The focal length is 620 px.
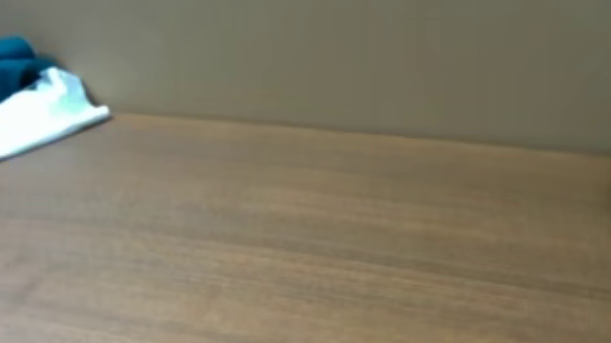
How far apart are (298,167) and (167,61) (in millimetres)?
221

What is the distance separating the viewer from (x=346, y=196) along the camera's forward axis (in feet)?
1.769

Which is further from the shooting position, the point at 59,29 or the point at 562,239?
the point at 59,29

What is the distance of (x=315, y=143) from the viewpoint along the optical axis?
2.123ft

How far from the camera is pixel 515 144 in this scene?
0.603 meters

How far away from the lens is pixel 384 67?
2.029 ft

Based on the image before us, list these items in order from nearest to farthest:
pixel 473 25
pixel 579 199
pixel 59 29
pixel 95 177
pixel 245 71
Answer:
pixel 579 199
pixel 473 25
pixel 95 177
pixel 245 71
pixel 59 29

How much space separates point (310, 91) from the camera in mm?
664

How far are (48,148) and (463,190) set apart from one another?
436 millimetres

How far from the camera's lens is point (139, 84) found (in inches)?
29.34

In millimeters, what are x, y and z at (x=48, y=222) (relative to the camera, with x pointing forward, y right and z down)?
(543, -208, 42)

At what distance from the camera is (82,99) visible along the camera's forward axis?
0.766 metres

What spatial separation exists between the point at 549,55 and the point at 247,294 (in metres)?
0.348

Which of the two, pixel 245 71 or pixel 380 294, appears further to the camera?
pixel 245 71

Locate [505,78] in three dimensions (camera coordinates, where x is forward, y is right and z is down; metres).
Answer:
(0.574, 0.194, -0.090)

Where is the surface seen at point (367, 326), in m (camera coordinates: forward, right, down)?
(0.385, 0.040, 0.097)

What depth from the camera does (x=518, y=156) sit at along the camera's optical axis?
0.581 meters

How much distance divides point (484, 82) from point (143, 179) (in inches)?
13.30

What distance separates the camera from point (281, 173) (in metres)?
0.588

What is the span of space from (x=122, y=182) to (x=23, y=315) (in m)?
0.188

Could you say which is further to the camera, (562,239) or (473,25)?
(473,25)

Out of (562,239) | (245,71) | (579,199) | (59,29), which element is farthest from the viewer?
(59,29)
